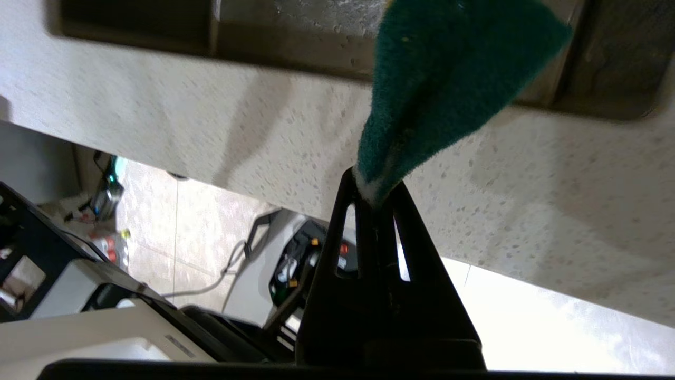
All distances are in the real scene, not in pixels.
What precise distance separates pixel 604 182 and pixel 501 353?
3.379 ft

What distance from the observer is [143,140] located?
307 mm

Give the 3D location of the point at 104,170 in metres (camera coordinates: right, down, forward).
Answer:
(-1.103, -0.093, 1.594)

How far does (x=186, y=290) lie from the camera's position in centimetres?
153.6

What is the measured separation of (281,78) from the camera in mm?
243

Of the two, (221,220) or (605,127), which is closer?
(605,127)

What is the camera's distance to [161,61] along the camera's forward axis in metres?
0.282

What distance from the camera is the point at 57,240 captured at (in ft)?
1.388

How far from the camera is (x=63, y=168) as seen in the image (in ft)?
5.252

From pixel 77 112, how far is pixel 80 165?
5.418 ft

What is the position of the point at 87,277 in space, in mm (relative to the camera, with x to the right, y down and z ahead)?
(-297, 105, 400)

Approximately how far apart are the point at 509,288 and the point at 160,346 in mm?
951

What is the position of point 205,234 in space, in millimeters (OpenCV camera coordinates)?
(-561, 187, 1440)

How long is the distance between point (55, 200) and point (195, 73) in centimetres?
180.8

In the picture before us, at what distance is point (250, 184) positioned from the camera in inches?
10.66

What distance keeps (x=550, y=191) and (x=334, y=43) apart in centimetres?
32.4

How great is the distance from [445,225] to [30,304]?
50.0 cm

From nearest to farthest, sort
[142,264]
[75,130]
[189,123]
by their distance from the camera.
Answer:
1. [189,123]
2. [75,130]
3. [142,264]

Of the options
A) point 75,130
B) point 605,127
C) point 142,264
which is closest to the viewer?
point 605,127

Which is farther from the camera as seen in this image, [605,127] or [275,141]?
[275,141]

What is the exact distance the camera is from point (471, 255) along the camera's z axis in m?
0.214

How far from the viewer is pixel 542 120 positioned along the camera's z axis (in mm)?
187

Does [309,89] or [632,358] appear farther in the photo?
[632,358]
